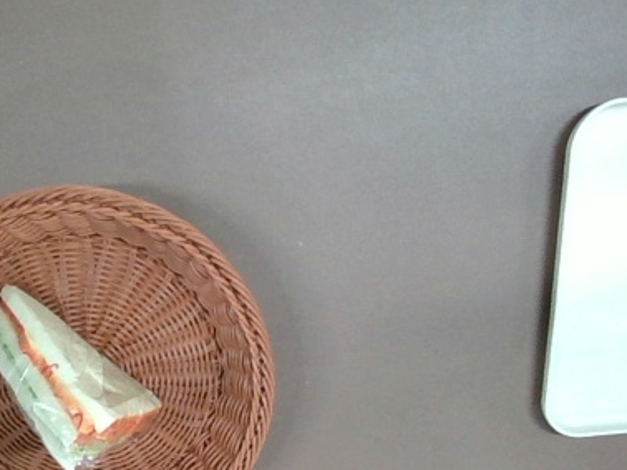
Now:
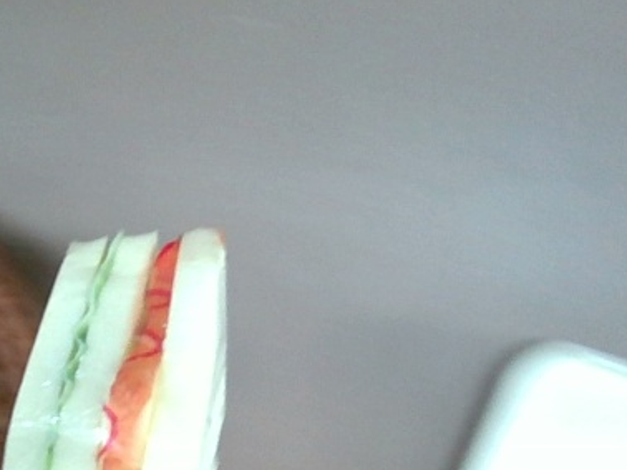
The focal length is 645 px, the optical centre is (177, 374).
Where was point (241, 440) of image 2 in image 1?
[385, 287]
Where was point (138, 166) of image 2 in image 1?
[240, 111]
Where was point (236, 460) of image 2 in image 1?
[386, 303]
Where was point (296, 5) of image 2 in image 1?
out of view
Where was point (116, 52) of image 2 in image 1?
[195, 31]
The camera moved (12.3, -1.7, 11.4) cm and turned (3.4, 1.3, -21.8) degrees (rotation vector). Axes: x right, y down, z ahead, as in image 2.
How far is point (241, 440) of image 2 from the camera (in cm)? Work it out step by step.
Match in image 1: (385, 287)
Lens distortion: small
With the camera's turn undone = (385, 287) rotated by (-3.4, -1.3, 21.8) degrees = (379, 405)
Disparity in x = 379 - 241 = 138 px
Pixels from centre = 379 - 177 = 202 px
Depth = (focal length * move right - pixels from centre * move ahead) / disparity = (645 * 12.3 - 202 * 11.4) / 138 = (7933.5 - 2302.8) / 138 = 5630.7 / 138 = 40.8 cm
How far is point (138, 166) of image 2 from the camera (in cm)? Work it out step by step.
Match in image 1: (240, 111)
Lens distortion: small
With the camera's turn undone = (240, 111) rotated by (-3.4, -1.3, 21.8) degrees = (308, 193)
Disparity in x = 308 - 138 = 170 px
Pixels from centre = 308 - 177 = 131 px
Depth = (focal length * move right - pixels from centre * move ahead) / disparity = (645 * 12.3 - 131 * 11.4) / 170 = (7933.5 - 1493.4) / 170 = 6440.1 / 170 = 37.9 cm
